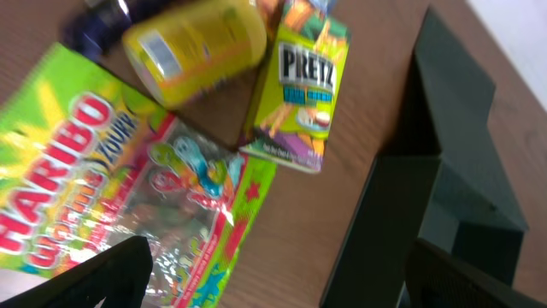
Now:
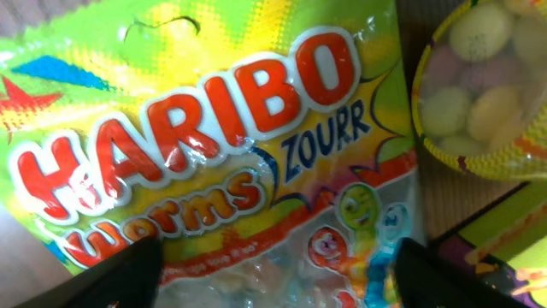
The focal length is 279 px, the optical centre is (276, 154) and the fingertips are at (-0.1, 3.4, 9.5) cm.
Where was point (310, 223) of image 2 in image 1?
[143, 174]
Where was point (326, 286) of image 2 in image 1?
[182, 198]
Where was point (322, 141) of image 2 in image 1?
[117, 138]
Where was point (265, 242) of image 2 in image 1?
[122, 194]
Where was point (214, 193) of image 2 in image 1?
[80, 188]
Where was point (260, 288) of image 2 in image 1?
[148, 218]
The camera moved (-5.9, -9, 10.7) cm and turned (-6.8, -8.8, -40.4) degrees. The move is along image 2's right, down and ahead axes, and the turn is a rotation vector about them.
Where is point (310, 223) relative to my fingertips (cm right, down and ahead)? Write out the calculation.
Match in image 1: (143, 174)
Lens distortion: small
Without the rotation = (143, 174) rotated by (6.8, 8.8, 40.4) degrees = (216, 70)
Parallax in y = 70 - 223 = -153 px
Pixels from centre = 70 - 154 = -84 px
Depth = (focal length * move down - pixels from centre * move ahead) / parallax = (279 * (-9) - (-84) * 10.7) / (-153) = (-2511 - (-898.8)) / (-153) = -1612.2 / (-153) = 10.5 cm
Right of the camera = (x - centre x) * depth / focal length = (310 - 276) * 10.5 / 279 = 1.3 cm
Down from the camera = (y - centre y) * depth / focal length = (223 - 154) * 10.5 / 279 = 2.6 cm
Offset = (right, down, depth) - fingertips = (1.3, 2.6, 10.5) - (-0.1, 3.4, 9.5) = (1.4, -0.8, 1.0) cm
Between the fingers? maybe
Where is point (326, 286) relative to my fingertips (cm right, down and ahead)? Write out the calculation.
Match in image 1: (182, 198)
Lens distortion: small
Without the rotation = (182, 198) rotated by (6.8, 8.8, 40.4) degrees = (230, 112)
Parallax in y = 112 - 286 = -174 px
Pixels from centre = 112 - 154 = -42 px
Depth = (focal length * move down - pixels from centre * move ahead) / parallax = (279 * (-9) - (-42) * 10.7) / (-174) = (-2511 - (-449.4)) / (-174) = -2061.6 / (-174) = 11.8 cm
Right of the camera = (x - centre x) * depth / focal length = (326 - 276) * 11.8 / 279 = 2.1 cm
Down from the camera = (y - centre y) * depth / focal length = (286 - 154) * 11.8 / 279 = 5.6 cm
Offset = (right, down, depth) - fingertips = (2.1, 5.6, 11.8) - (-0.1, 3.4, 9.5) = (2.2, 2.2, 2.3) cm
Between the fingers? no
